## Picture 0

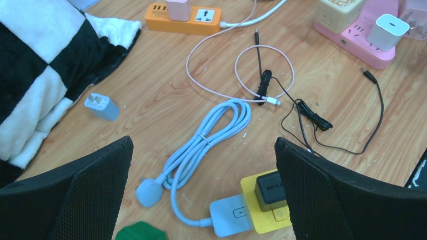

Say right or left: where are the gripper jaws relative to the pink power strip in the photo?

Left

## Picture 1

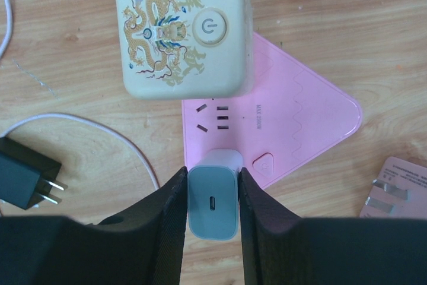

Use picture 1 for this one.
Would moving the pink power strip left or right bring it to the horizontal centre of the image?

Left

